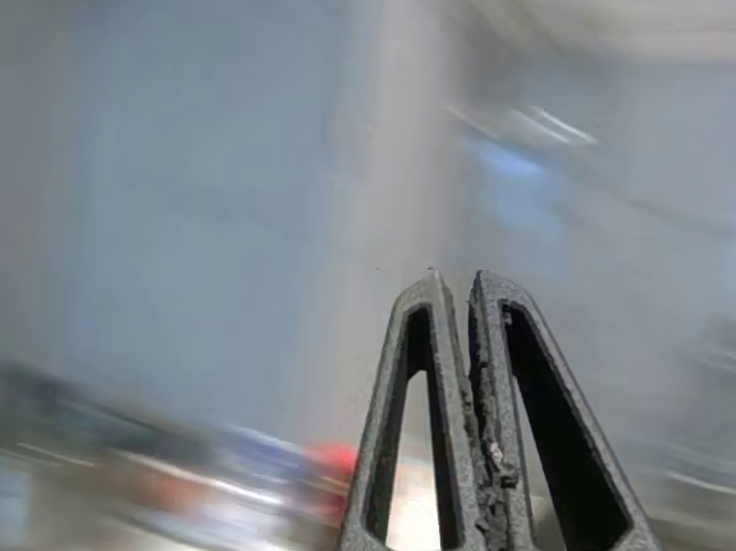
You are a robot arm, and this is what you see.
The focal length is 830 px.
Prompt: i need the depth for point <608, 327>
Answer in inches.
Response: Approx. 58.0 inches.

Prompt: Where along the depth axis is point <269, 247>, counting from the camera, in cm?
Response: Approx. 105.2 centimeters.

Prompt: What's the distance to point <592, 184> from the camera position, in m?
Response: Approx. 1.492 meters.

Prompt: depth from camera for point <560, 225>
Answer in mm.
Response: Approx. 1515 millimeters.

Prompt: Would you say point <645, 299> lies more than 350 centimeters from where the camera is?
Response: No.

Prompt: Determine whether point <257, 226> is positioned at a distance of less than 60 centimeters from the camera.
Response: No.

